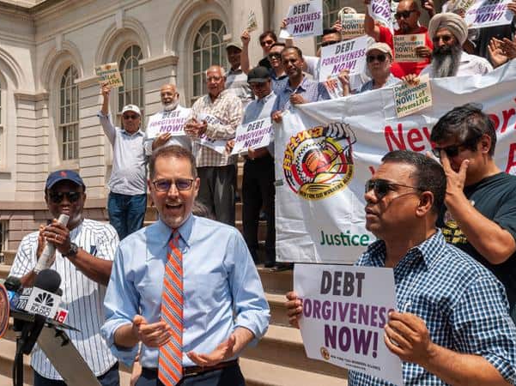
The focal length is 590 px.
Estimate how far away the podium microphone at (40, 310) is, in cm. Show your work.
Edges: (50, 269), (24, 352)
Real span across the view ~ 33.6 cm
Apparent span = sqrt((50 - 24)**2 + (352 - 269)**2) = 87 px
Distance = focal length * real span / apparent span = 590 * 33.6 / 87 = 227.9 cm
